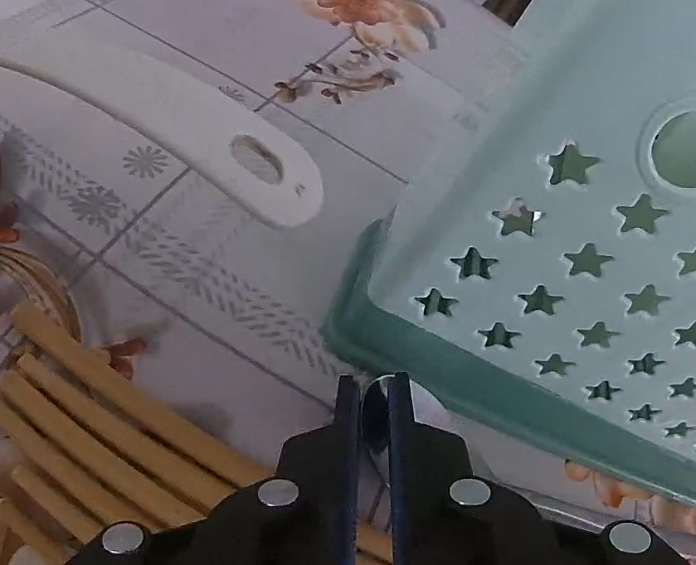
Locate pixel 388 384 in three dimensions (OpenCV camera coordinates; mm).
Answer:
(9, 23, 115)

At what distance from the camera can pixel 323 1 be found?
0.866 ft

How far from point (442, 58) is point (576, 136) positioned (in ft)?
0.735

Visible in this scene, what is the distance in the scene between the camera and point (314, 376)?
13.6cm

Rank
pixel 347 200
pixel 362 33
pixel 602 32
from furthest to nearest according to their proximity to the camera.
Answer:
pixel 362 33, pixel 347 200, pixel 602 32

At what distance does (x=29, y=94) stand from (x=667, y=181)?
0.192 m

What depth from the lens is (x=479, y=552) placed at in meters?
0.068

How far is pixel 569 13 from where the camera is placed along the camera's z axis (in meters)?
0.068

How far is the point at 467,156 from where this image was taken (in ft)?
0.310

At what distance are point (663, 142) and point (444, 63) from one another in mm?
226

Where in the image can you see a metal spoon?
[374,399]

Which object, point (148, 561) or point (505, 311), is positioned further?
point (505, 311)

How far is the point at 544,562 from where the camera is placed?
0.198ft

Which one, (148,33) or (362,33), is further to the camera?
(362,33)

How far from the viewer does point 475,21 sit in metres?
0.327

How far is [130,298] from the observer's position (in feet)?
0.414

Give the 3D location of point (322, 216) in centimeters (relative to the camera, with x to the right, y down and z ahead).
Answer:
(-0.9, -2.2, 17.0)
